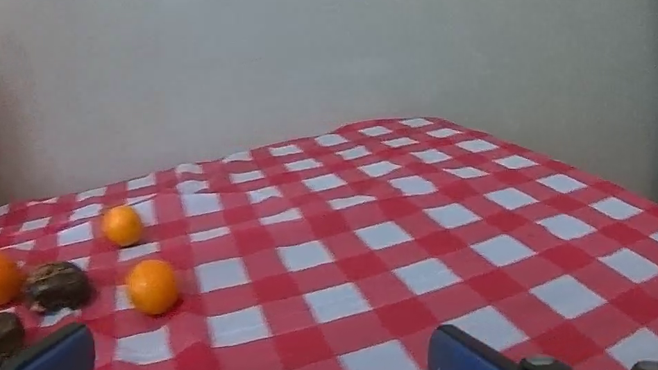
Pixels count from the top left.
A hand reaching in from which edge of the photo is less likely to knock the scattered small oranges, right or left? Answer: right
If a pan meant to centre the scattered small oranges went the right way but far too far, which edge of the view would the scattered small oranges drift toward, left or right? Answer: right
